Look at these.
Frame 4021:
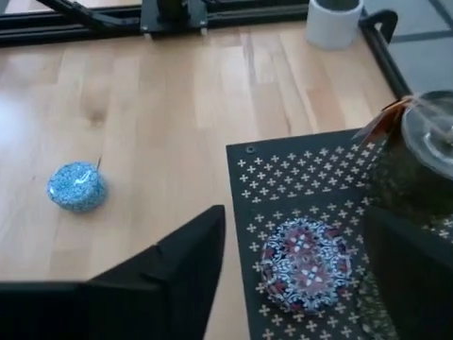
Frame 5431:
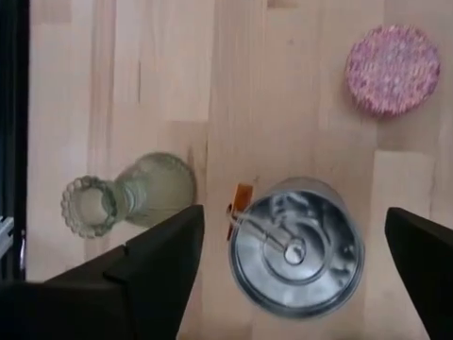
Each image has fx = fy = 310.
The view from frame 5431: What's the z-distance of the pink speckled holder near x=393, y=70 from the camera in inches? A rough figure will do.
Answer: 8
